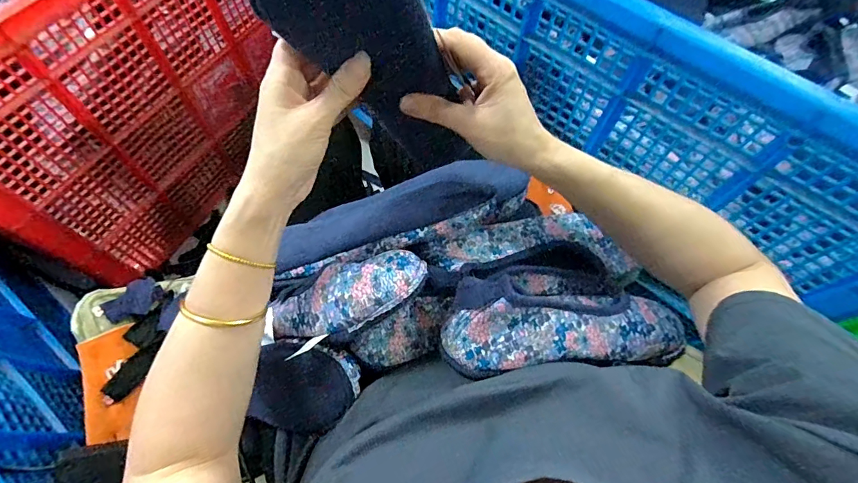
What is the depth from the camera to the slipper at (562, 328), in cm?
38.5
